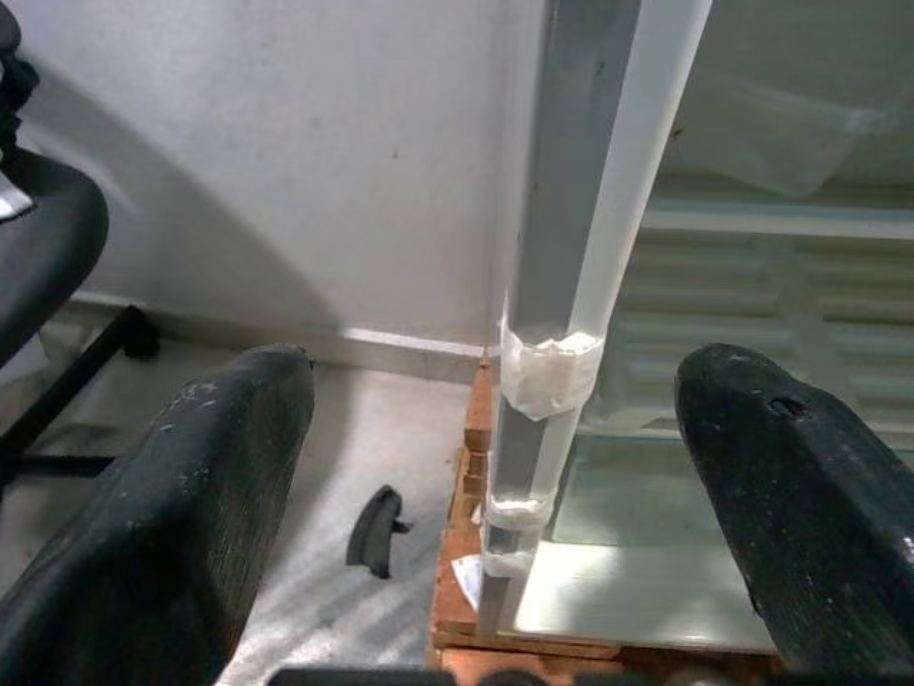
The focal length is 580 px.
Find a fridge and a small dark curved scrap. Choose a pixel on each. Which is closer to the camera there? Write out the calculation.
Fridge: pixel (600, 186), depth ≈ 13.7 cm
Small dark curved scrap: pixel (374, 528), depth ≈ 80.7 cm
Compare the depths: 13.7 < 80.7
Answer: fridge
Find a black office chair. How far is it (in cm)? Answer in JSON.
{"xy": [52, 272], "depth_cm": 51.9}
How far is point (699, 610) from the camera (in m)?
0.52
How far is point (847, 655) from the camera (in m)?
0.06
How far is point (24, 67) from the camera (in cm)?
60.5
